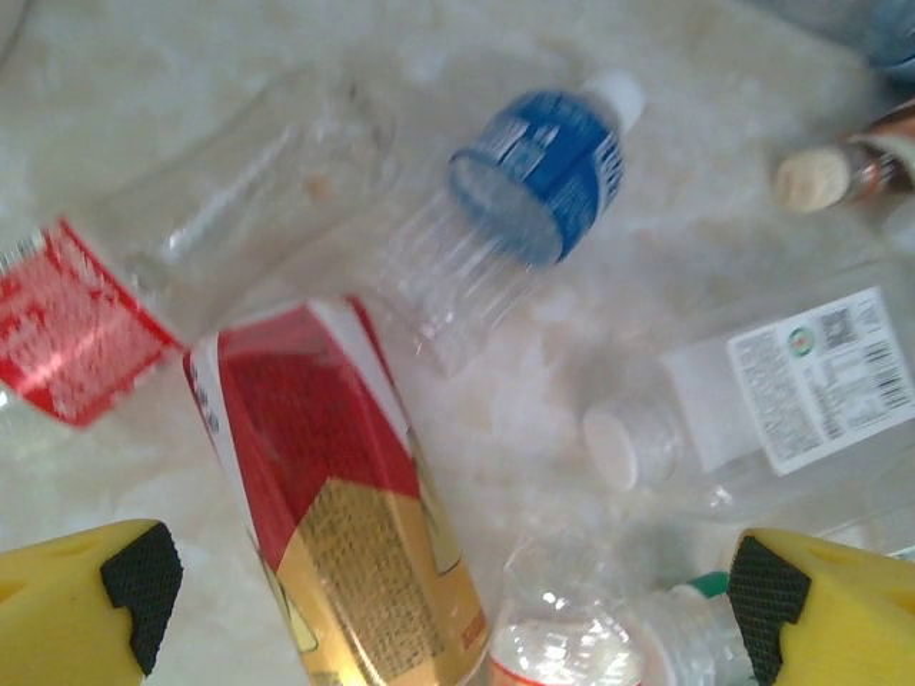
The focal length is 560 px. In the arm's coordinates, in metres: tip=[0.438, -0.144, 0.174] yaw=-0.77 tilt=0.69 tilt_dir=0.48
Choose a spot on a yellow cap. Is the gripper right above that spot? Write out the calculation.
Yellow cap: at (815, 177)
Going straight down, the gripper lands at: (379, 507)
Error right in the image ≈ 0.225 m
Error up in the image ≈ 0.158 m
Image right, in the arm's axes = (cos(yaw), sin(yaw)) = (cos(-0.77), sin(-0.77)) = (0.718, -0.696)
Image up, in the arm's axes = (-sin(yaw), cos(yaw)) = (0.696, 0.718)
Move = error right × image right + error up × image up = 0.225 × (0.718, -0.696) + 0.158 × (0.696, 0.718) = (0.272, -0.043) m
Goal = tip + move = (0.438, -0.144) + (0.272, -0.043) = (0.710, -0.187) m
Distance to move = √(0.272² + (-0.043)²) = 0.275 m
Lined up (within 0.02 m)? 0.275 ≥ 0.02, so no
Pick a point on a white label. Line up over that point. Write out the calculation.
White label: at (824, 378)
Going straight down, the gripper lands at: (379, 507)
Error right in the image ≈ 0.192 m
Error up in the image ≈ 0.050 m
Image right, in the arm's axes = (cos(yaw), sin(yaw)) = (cos(-0.77), sin(-0.77)) = (0.718, -0.696)
Image up, in the arm's axes = (-sin(yaw), cos(yaw)) = (0.696, 0.718)
Move = error right × image right + error up × image up = 0.192 × (0.718, -0.696) + 0.050 × (0.696, 0.718) = (0.173, -0.098) m
Goal = tip + move = (0.438, -0.144) + (0.173, -0.098) = (0.611, -0.242) m
Distance to move = √(0.173² + (-0.098)²) = 0.199 m
Lined up to begin with (within 0.02 m)? 0.199 ≥ 0.02, so no
